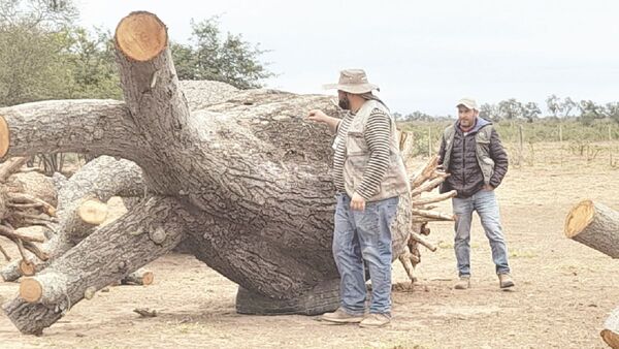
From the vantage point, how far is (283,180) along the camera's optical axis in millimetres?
8688

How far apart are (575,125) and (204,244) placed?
5697 cm

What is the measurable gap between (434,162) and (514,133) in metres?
43.1

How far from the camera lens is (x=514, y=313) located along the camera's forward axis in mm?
9148

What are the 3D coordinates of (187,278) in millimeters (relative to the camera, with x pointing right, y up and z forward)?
(-1363, -1156, 12266)

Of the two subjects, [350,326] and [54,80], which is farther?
[54,80]

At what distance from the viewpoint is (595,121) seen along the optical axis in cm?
6494

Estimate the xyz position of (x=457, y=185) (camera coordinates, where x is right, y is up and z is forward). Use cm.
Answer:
(146, -11, 1082)

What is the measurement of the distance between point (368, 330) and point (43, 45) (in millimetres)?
25610

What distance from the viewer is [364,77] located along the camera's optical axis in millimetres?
8523

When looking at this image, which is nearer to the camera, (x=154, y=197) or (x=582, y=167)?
(x=154, y=197)

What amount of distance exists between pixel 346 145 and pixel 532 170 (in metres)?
22.6

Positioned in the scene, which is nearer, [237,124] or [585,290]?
[237,124]

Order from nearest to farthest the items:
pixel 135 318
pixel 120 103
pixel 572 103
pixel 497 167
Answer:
pixel 120 103 → pixel 135 318 → pixel 497 167 → pixel 572 103

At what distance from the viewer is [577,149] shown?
3722 centimetres

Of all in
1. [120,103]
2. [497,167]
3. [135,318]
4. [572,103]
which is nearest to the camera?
[120,103]

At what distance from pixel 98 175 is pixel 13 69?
21.0 metres

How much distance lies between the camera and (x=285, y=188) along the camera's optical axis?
867 cm

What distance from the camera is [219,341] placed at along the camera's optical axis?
783 centimetres

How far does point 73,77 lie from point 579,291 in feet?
85.6

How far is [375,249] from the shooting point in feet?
27.5

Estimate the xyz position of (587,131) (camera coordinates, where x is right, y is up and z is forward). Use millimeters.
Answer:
(13519, 2082, 53500)

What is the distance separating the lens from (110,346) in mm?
7473
